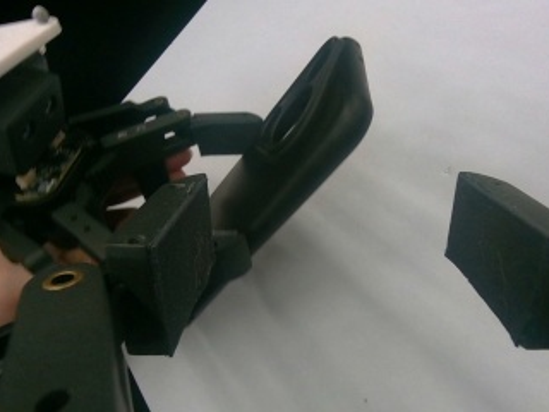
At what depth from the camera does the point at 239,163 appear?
7.92 inches

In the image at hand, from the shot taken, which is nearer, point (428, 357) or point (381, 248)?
point (428, 357)

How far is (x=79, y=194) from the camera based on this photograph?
0.590 feet

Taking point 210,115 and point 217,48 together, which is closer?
point 210,115

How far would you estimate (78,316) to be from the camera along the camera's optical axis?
0.209ft

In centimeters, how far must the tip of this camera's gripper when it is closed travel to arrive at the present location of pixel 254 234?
4.9

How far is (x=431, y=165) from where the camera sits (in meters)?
0.225

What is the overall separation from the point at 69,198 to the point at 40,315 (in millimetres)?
128

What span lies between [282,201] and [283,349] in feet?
0.399

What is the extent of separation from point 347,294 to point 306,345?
3.9 cm

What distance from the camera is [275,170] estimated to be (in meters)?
0.153

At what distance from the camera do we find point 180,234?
85mm

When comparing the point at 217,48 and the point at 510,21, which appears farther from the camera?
the point at 217,48

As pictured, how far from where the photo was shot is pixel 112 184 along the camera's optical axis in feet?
0.661

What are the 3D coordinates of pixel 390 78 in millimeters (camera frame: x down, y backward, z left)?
(-96, -272, -87)

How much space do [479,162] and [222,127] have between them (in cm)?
15.0

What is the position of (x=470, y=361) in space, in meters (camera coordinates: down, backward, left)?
(0.075, -0.172, -0.095)

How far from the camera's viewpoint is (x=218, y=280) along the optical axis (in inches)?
6.04

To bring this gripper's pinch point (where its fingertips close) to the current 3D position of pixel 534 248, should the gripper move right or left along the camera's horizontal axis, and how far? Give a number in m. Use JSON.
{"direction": "right", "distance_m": 0.032}

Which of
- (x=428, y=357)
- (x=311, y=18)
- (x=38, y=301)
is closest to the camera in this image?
(x=38, y=301)

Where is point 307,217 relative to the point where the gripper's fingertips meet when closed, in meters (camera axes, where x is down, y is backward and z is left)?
(0.001, -0.148, -0.006)

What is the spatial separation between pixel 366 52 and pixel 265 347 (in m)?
0.236

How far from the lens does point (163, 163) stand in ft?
0.702

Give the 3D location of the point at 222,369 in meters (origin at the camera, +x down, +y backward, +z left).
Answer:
(0.107, -0.245, 0.034)

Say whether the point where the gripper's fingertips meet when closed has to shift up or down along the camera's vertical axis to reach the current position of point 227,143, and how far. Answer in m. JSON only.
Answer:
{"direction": "up", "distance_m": 0.042}

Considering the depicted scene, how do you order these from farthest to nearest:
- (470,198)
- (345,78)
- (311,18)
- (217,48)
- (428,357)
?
(217,48) > (311,18) > (428,357) > (345,78) > (470,198)

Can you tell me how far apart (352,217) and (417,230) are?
4.4cm
